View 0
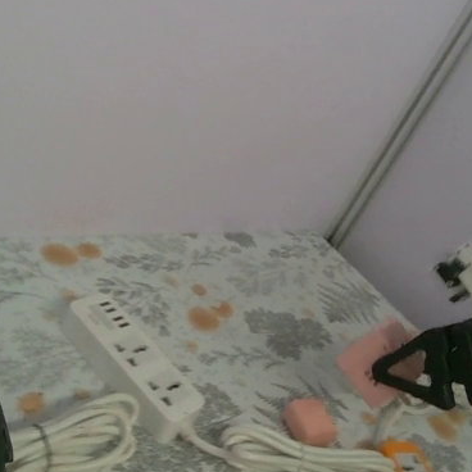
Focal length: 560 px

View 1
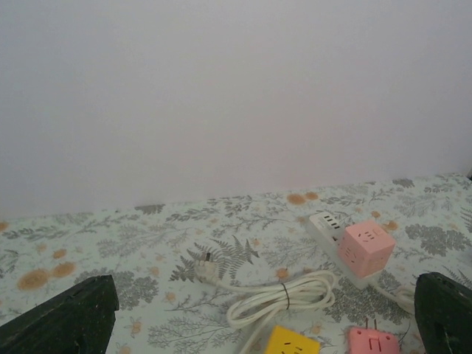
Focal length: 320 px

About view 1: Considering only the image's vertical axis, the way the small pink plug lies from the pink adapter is down.
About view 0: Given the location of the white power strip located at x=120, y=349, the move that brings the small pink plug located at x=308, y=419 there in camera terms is 7 in to the left, 3 in up and 1 in back.
